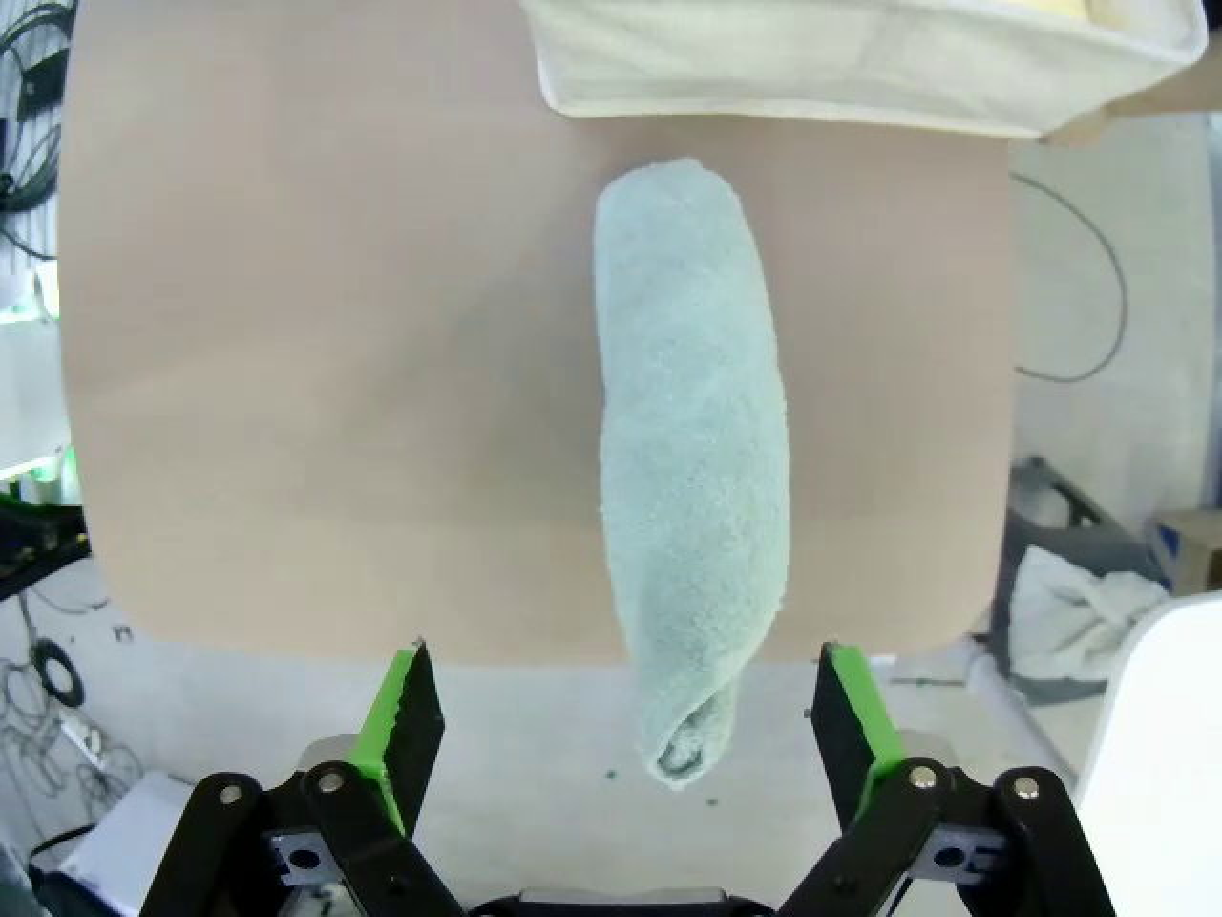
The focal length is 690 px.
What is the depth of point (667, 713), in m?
0.166
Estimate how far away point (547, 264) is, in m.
0.336
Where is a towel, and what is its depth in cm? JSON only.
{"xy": [692, 461], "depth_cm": 21.5}
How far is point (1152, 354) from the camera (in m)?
1.151
